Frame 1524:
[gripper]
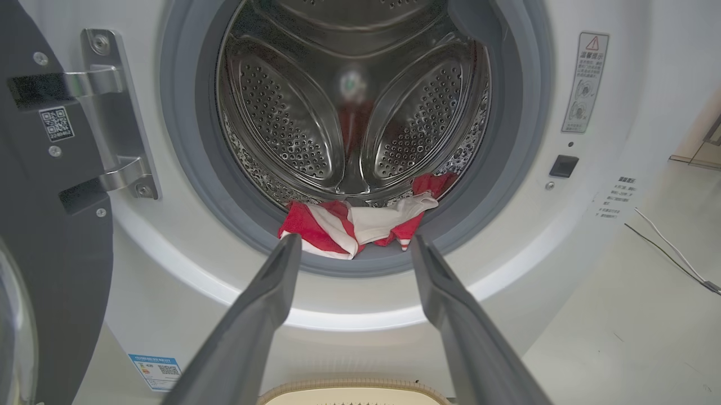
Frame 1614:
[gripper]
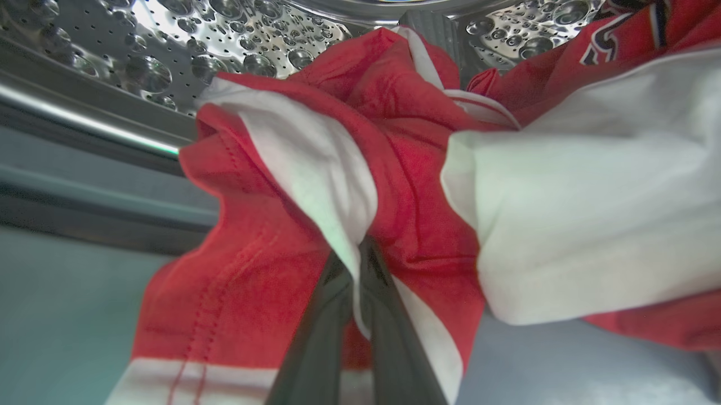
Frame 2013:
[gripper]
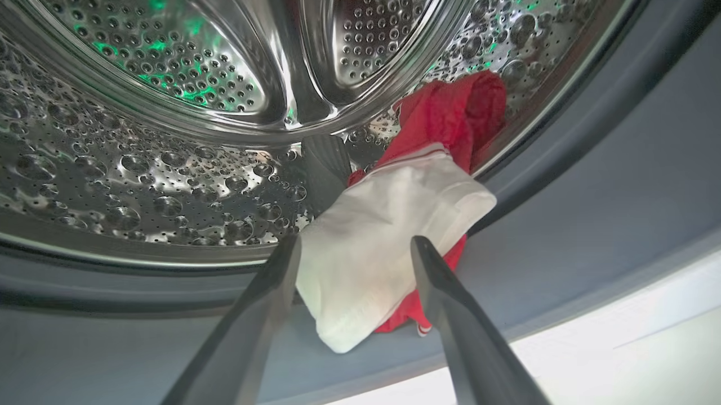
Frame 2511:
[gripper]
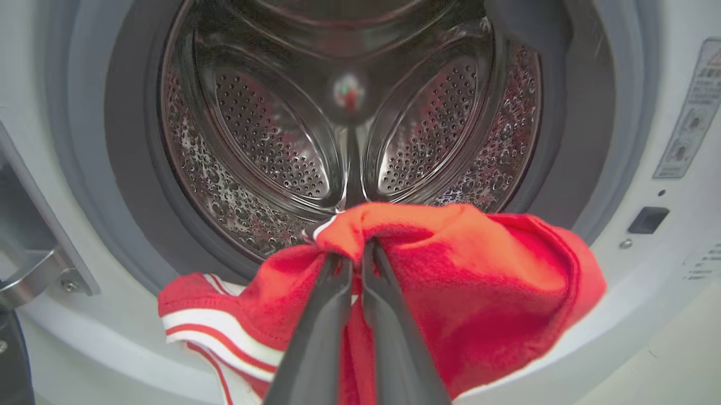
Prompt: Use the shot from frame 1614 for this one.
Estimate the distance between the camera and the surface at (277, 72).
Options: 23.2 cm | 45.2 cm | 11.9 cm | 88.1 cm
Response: 23.2 cm

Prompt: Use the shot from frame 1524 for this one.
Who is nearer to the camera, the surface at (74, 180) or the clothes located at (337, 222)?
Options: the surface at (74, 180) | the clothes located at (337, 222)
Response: the surface at (74, 180)

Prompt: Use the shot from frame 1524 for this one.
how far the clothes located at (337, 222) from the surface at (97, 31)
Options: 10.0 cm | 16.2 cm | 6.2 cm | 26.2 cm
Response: 26.2 cm

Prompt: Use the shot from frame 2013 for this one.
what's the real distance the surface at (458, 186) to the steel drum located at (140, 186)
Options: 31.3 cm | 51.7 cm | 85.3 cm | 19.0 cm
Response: 31.3 cm

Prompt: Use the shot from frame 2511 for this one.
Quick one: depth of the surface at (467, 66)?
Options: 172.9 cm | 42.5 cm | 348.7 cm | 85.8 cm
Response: 42.5 cm

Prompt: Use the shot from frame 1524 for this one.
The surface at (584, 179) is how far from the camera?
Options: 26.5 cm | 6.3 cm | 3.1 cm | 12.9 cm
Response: 26.5 cm

